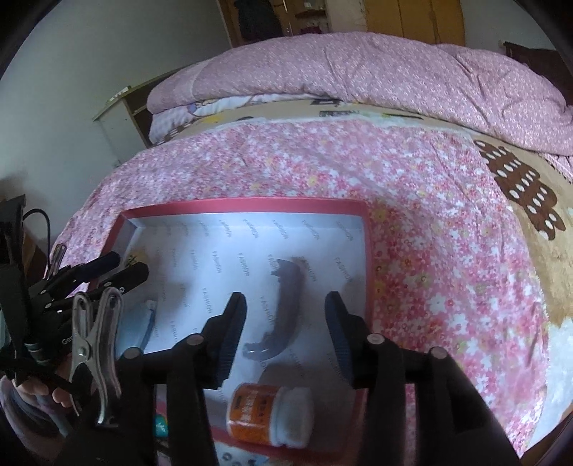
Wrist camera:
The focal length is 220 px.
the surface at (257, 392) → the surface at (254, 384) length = 1 centimeter
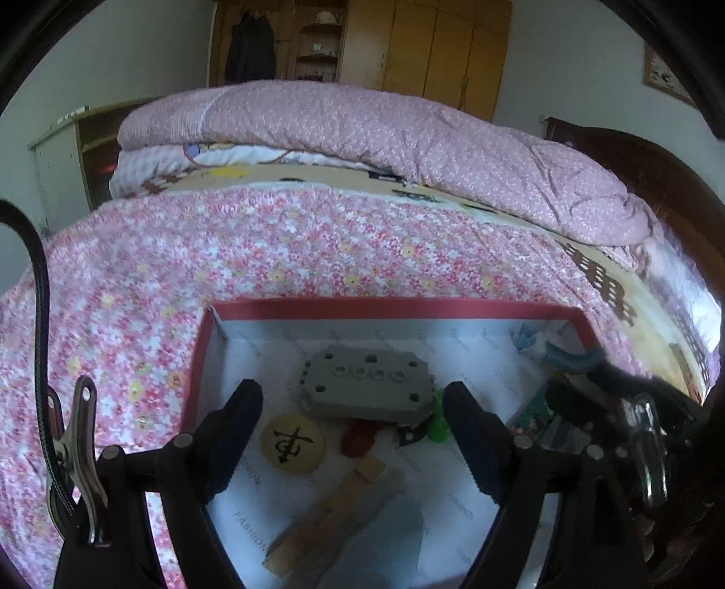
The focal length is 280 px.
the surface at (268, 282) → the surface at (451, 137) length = 57 centimeters
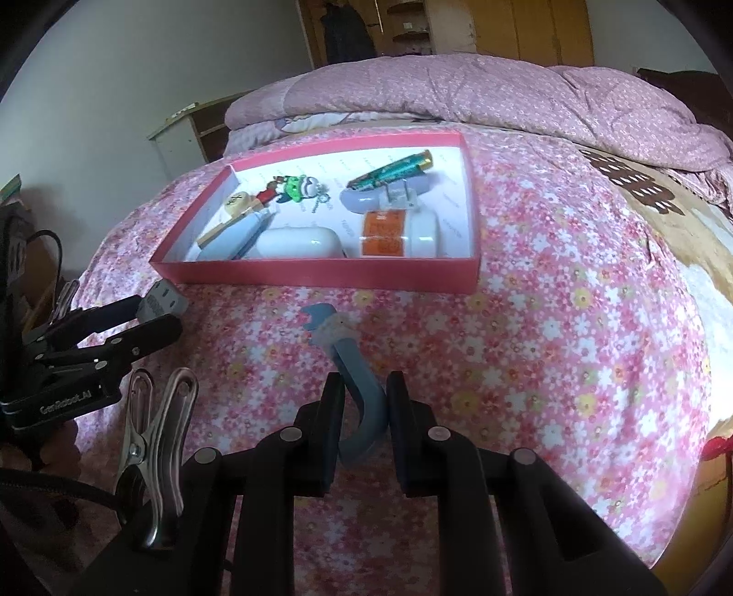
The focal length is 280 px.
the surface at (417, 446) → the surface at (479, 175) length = 24 centimeters
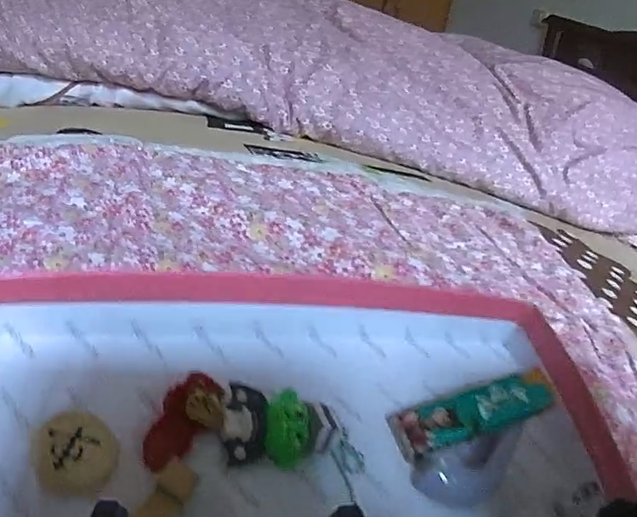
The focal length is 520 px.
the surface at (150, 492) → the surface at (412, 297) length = 15 centimeters
